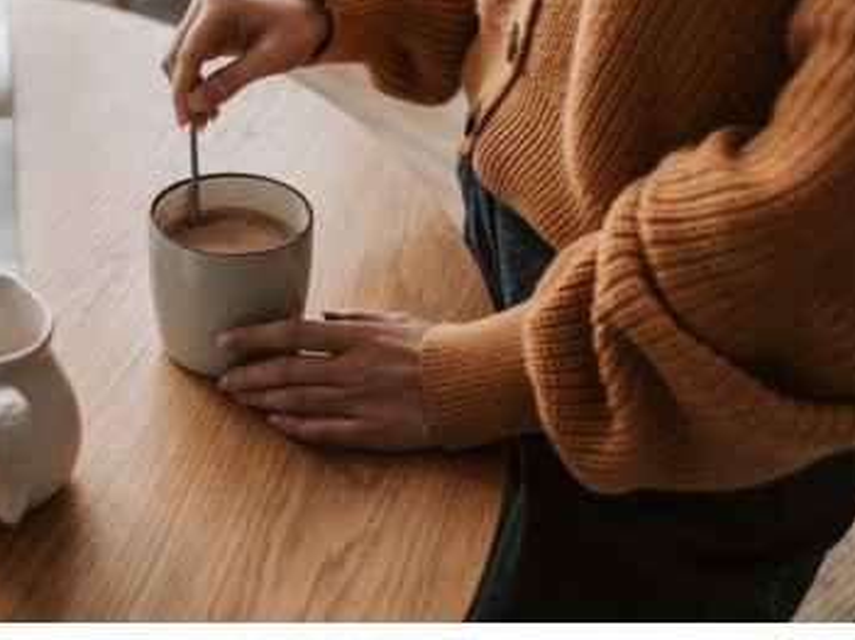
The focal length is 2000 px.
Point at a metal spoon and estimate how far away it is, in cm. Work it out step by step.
Location: (194, 157)
Edge pixels: (194, 225), (199, 79)
Span in the image = sqrt((199 - 194)^2 + (225 - 79)^2) = 146 px
Real span ≈ 8.5 cm
Depth = focal length * real span / span in the image = 2000 * 8.5 / 146 = 116.4 cm
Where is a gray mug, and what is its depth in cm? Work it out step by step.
Location: (225, 262)
Edge pixels: (177, 362), (269, 179)
Span in the image = sqrt((269 - 177)^2 + (362 - 179)^2) = 205 px
Real span ≈ 11.4 cm
Depth = focal length * real span / span in the image = 2000 * 11.4 / 205 = 111.2 cm
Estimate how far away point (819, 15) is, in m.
0.961
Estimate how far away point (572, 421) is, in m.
1.065
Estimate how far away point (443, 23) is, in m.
1.342
